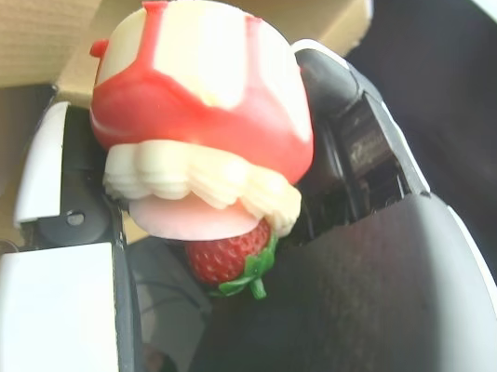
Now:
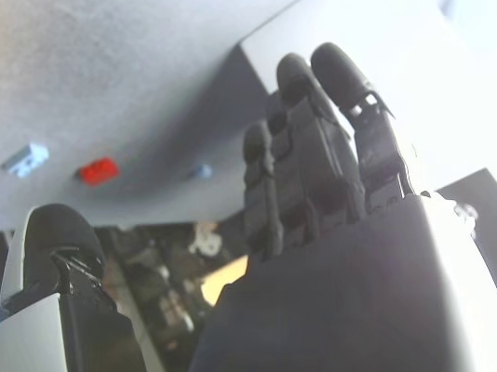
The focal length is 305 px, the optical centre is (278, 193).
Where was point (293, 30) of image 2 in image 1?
out of view
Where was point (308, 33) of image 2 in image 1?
out of view
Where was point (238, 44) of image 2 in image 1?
out of view
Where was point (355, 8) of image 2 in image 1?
out of view
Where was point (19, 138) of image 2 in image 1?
out of view
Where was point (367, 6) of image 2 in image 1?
out of view
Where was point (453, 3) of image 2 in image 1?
out of view
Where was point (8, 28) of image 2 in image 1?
out of view
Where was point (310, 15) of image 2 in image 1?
out of view
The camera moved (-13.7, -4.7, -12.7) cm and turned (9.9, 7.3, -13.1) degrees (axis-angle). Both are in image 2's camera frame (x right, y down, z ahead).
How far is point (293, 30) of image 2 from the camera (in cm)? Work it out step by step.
Same point in image 1: out of view, so can't triangulate
Depth by eye ~ 25.8 cm
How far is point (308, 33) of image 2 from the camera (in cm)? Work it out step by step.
Same point in image 1: out of view, so can't triangulate
Depth by eye ~ 25.4 cm
